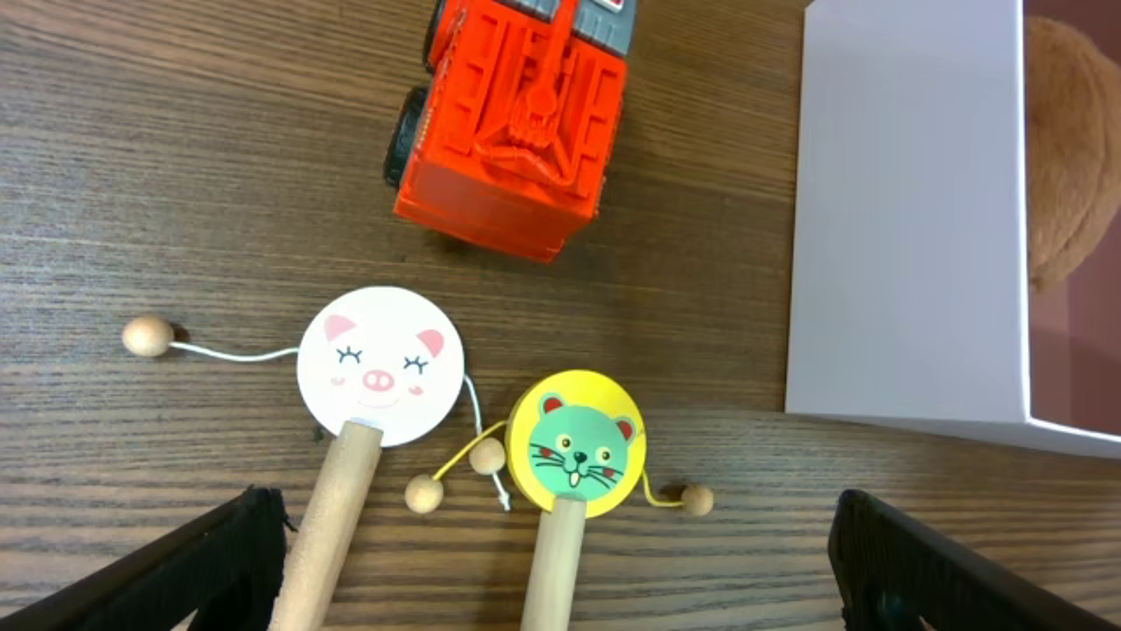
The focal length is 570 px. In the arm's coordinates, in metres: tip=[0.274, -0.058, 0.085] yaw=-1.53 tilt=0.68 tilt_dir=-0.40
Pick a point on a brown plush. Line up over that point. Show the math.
Brown plush: at (1072, 72)
Where the gripper would land: (464, 462)
Error right in the picture ~ 0.183 m
Error up in the picture ~ 0.129 m
Picture right, in the arm's axes = (cos(yaw), sin(yaw)) = (cos(-1.53), sin(-1.53)) = (0.041, -0.999)
Picture up, in the arm's axes = (-sin(yaw), cos(yaw)) = (0.999, 0.041)
Move = error right * picture right + error up * picture up = 0.183 * (0.041, -0.999) + 0.129 * (0.999, 0.041) = (0.136, -0.178) m
Target = tip + move = (0.274, -0.058) + (0.136, -0.178) = (0.410, -0.236) m
Length of the move = sqrt(0.136**2 + (-0.178)**2) = 0.224 m
Already lined up (within 0.02 m)? 0.224 >= 0.02, so no
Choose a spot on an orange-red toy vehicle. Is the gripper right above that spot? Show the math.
Orange-red toy vehicle: at (503, 137)
Where the gripper would land: (464, 462)
Error right in the picture ~ -0.005 m (measured in the arm's xy plane; from this camera angle, the point appears right of the landing spot)
Error up in the picture ~ 0.080 m
Picture right, in the arm's axes = (cos(yaw), sin(yaw)) = (cos(-1.53), sin(-1.53)) = (0.041, -0.999)
Picture up, in the arm's axes = (-sin(yaw), cos(yaw)) = (0.999, 0.041)
Move = error right * picture right + error up * picture up = -0.005 * (0.041, -0.999) + 0.080 * (0.999, 0.041) = (0.080, 0.008) m
Target = tip + move = (0.274, -0.058) + (0.080, 0.008) = (0.354, -0.050) m
Length of the move = sqrt(0.080**2 + 0.008**2) = 0.080 m
Lined up (within 0.02 m)? 0.080 >= 0.02, so no
